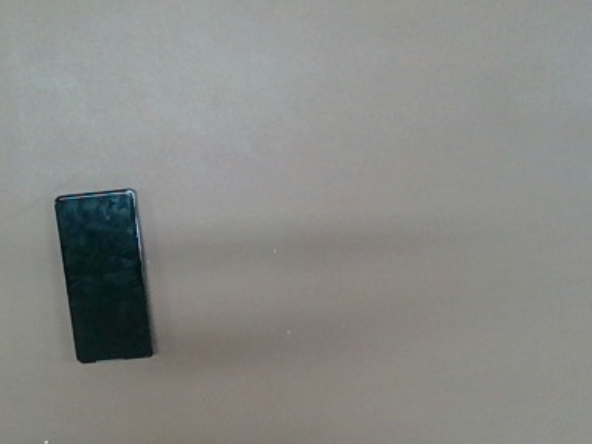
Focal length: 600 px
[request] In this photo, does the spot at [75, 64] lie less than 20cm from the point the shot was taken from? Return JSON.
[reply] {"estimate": false}
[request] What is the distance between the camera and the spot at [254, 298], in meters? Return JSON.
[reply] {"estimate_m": 0.572}
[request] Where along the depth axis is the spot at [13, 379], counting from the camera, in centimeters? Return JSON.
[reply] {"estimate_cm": 53.7}
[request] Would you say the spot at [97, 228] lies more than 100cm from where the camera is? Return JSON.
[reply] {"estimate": false}
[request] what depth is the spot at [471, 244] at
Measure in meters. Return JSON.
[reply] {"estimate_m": 0.594}
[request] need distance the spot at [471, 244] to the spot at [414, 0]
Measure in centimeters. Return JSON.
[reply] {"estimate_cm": 23.0}
